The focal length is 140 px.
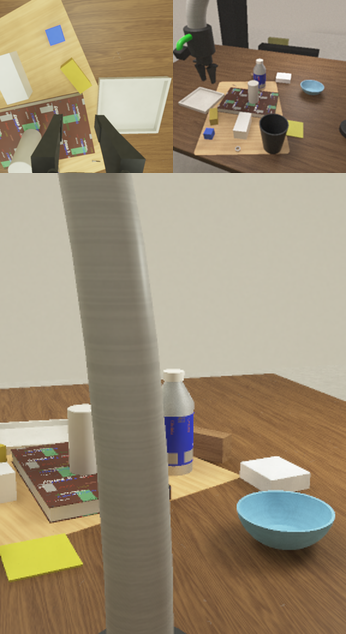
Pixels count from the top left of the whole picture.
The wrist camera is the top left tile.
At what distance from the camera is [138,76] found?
31.9cm

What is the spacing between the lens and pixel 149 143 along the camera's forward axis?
15.25 inches

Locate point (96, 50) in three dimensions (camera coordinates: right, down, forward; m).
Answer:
(0.019, -0.072, 0.286)

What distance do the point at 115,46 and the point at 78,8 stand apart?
0.100 meters

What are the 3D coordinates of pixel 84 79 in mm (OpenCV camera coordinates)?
(-5, -14, 271)

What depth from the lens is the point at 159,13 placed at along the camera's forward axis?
0.281 metres

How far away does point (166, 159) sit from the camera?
41.4 centimetres

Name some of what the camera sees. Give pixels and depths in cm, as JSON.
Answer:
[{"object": "cylinder", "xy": [24, 152], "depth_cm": 24.1}, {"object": "block", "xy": [75, 75], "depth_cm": 26.7}, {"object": "book", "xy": [38, 118], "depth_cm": 29.7}, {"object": "tray", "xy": [133, 102], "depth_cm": 33.4}]

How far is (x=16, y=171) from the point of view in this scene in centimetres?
22.7

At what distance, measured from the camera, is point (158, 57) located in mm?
310

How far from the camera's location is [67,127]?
315 mm

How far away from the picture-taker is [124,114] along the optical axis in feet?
1.124
